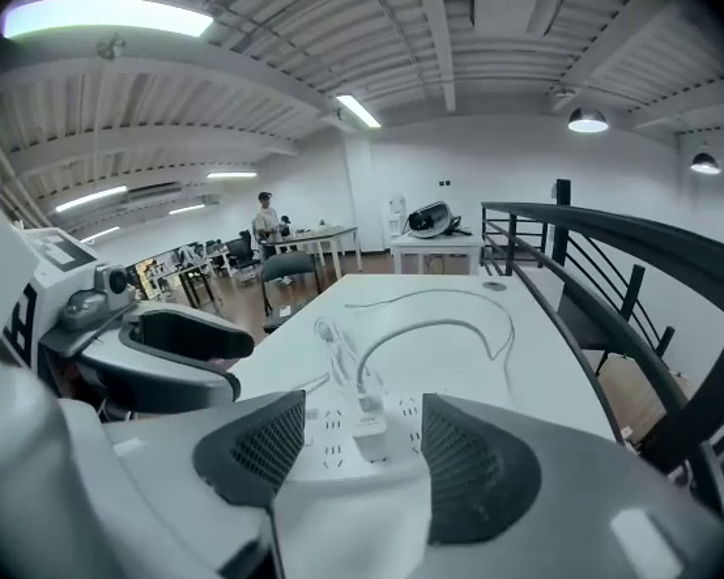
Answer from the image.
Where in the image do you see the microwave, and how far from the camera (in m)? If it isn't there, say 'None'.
None

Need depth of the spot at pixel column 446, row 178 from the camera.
The camera is 3.06 m from the spot at pixel column 446, row 178.

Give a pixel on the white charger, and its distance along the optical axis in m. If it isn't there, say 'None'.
column 370, row 431, 0.12 m

